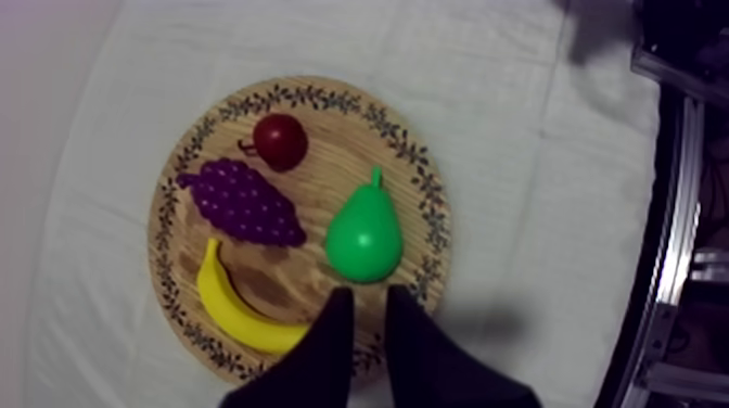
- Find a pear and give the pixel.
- <365, 239>
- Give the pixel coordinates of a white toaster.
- not found
